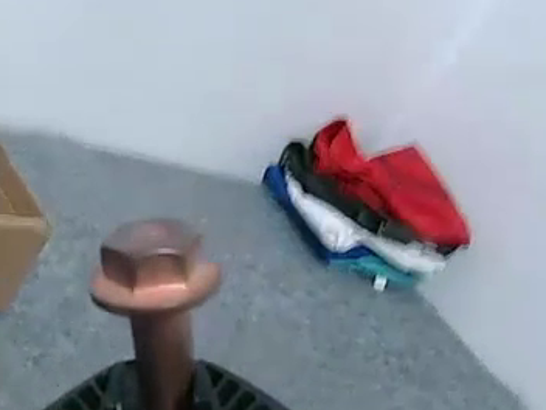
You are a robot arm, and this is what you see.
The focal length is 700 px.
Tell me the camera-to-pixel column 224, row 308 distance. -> 20.7 in
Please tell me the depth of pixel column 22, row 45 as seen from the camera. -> 20.8 in
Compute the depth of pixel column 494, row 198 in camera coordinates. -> 29.6 in
